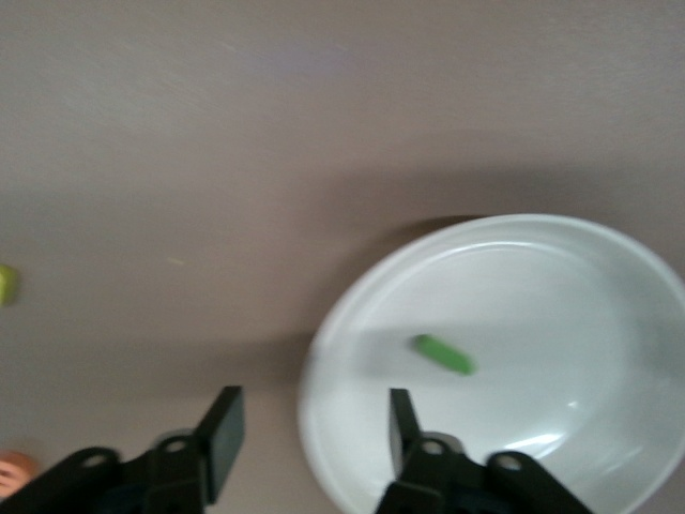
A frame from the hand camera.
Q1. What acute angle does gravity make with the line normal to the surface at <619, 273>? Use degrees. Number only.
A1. 39

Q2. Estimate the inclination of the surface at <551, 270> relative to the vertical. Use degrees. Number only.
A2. 76

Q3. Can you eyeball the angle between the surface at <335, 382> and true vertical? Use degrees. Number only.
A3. 52

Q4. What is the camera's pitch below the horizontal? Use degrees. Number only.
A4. 75

